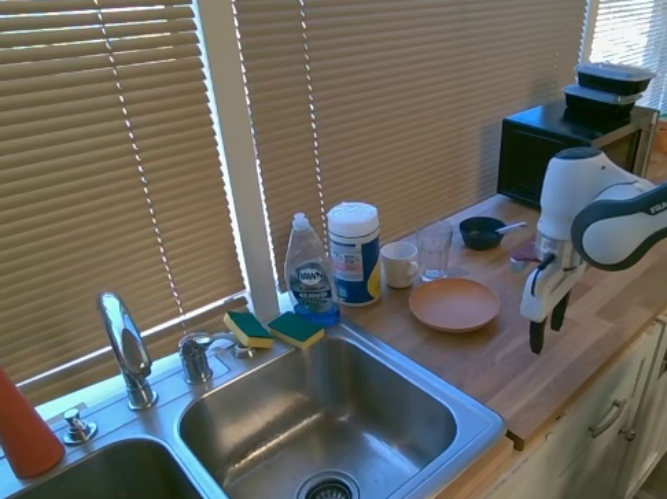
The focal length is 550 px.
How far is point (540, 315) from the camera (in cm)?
86.5
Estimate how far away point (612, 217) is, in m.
0.714
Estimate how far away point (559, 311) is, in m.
1.002
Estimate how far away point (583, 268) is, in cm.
98.6
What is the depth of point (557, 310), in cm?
100.3
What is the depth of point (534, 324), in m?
0.925
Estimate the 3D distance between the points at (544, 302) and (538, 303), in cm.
1.1
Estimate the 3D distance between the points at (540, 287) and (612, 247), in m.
0.152
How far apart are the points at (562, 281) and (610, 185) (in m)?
0.180
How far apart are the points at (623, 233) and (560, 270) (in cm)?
17.8
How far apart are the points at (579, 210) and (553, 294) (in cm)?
14.5
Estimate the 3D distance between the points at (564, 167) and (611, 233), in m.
0.140
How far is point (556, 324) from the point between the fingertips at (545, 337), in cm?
4.2
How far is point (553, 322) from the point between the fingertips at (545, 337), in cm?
4.2
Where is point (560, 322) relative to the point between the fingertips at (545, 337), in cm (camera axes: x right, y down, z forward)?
3.2, -2.6, 1.6
